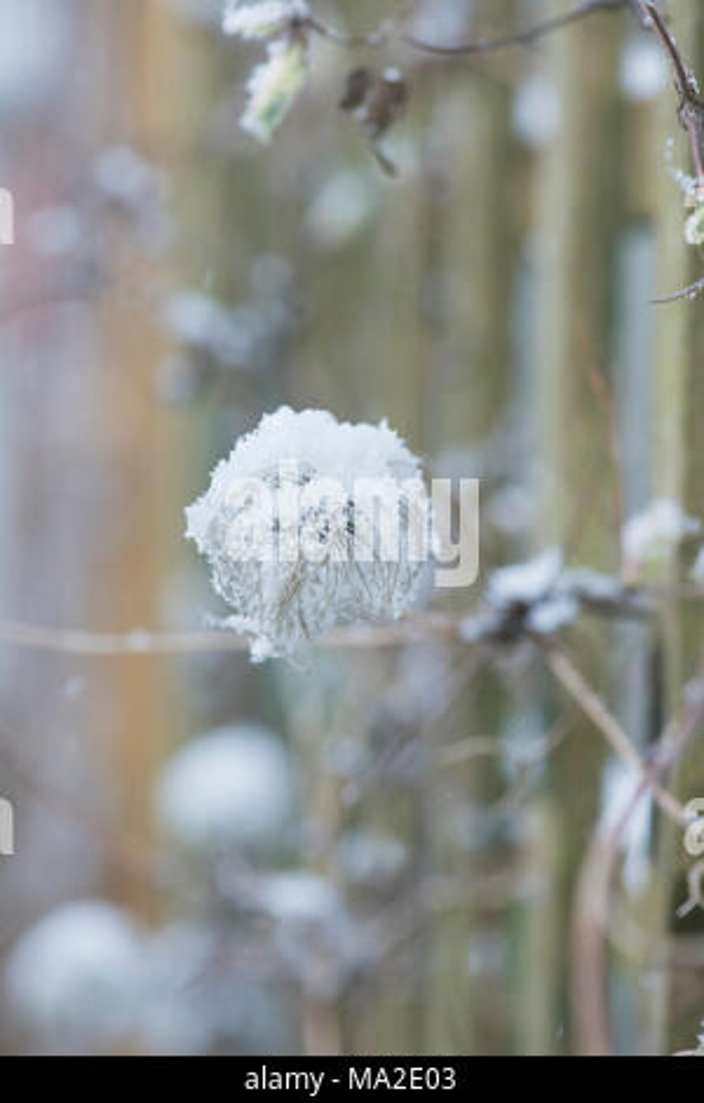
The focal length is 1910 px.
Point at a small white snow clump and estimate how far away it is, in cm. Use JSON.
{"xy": [313, 529], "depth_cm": 39.0}
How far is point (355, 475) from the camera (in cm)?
39.4
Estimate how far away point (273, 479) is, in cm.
39.0
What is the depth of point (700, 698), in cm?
46.6
